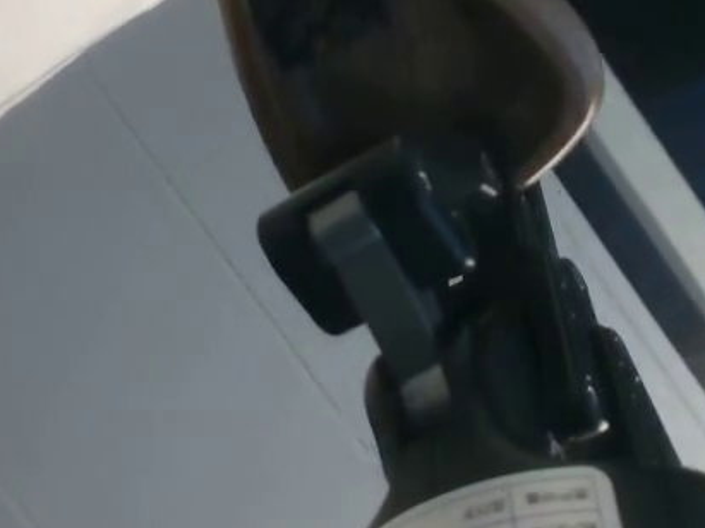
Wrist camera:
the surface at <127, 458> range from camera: 1.31 m
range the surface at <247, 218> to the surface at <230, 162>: 0.07 m
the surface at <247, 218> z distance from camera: 1.29 m
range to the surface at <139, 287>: 1.29 m
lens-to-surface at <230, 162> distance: 1.28 m
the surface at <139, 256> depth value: 1.28 m
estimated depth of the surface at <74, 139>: 1.26 m
